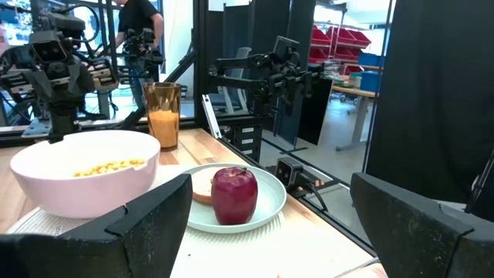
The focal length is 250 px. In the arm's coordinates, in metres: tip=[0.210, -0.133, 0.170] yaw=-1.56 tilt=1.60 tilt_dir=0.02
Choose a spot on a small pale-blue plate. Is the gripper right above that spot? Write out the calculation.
Small pale-blue plate: pixel (270, 200)
Where the gripper would land: below the image
Gap right in the image ≈ 0.036 m
Gap up in the image ≈ 0.271 m
Image right, in the arm's axes = (cos(yaw), sin(yaw)) = (cos(-1.56), sin(-1.56)) = (0.011, -1.000)
Image up, in the arm's axes = (-sin(yaw), cos(yaw)) = (1.000, 0.011)
Move = gap right × image right + gap up × image up = 0.036 × (0.011, -1.000) + 0.271 × (1.000, 0.011) = (0.271, -0.033) m
Target = tip + move = (0.210, -0.133) + (0.271, -0.033) = (0.481, -0.166) m
Length of the move = √(0.271² + (-0.033)²) = 0.273 m
Lined up (within 0.02 m)? 0.273 ≥ 0.02, so no
